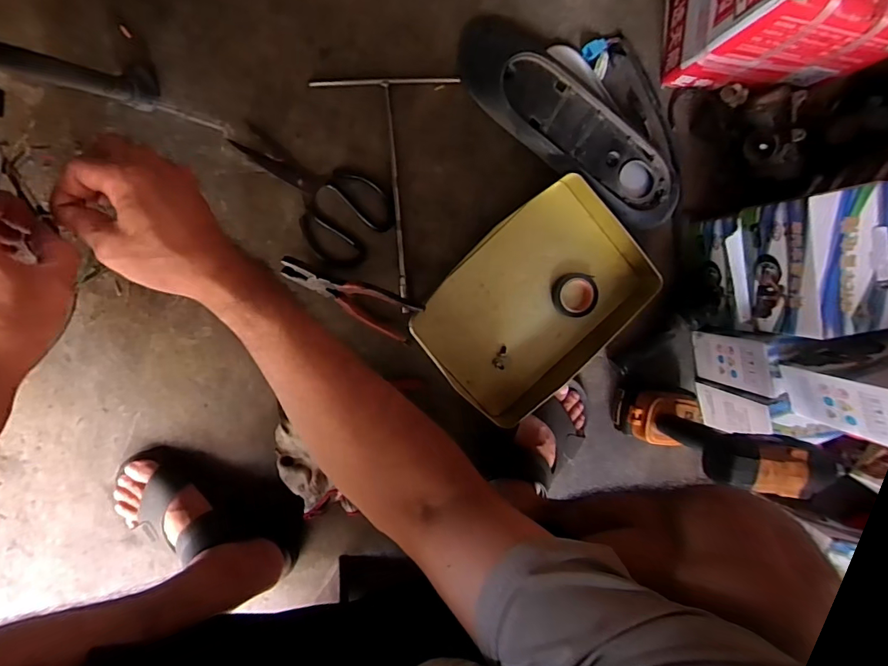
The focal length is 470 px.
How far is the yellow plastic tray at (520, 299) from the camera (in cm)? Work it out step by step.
Edges: (448, 383), (619, 221)
True size across the line of sight ~ 32.5 cm
Size in pixels = sqrt((619 - 448)**2 + (383 - 221)**2) = 236 px
Distance from the camera = focal length * true size / size in pixels = 470 * 32.5 / 236 = 64.7 cm
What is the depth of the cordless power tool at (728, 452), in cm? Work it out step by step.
Edges: (616, 403), (830, 485)
True size across the line of sight ~ 29.2 cm
Size in pixels = sqrt((830 - 616)**2 + (485 - 403)**2) = 229 px
Distance from the camera = focal length * true size / size in pixels = 470 * 29.2 / 229 = 59.9 cm
